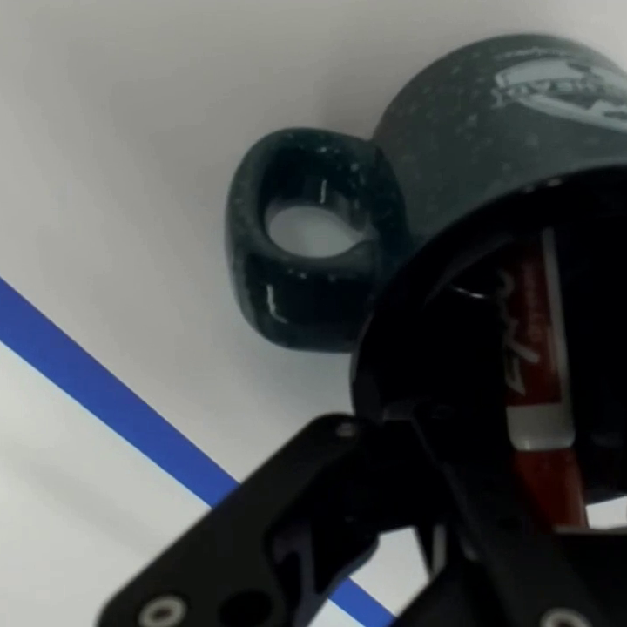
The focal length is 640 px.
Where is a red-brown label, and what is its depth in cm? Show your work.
Pixel: (531, 375)
Endpoints: (503, 324), (551, 319)
Size in pixels = √((551 − 503)² + (324 − 319)²) = 48 px
Physical size ≈ 1.2 cm
Depth = focal length × physical size / size in pixels = 640 × 1.2 / 48 = 16.0 cm
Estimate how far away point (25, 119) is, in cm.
18.9
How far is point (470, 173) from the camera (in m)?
0.13
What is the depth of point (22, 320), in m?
0.24
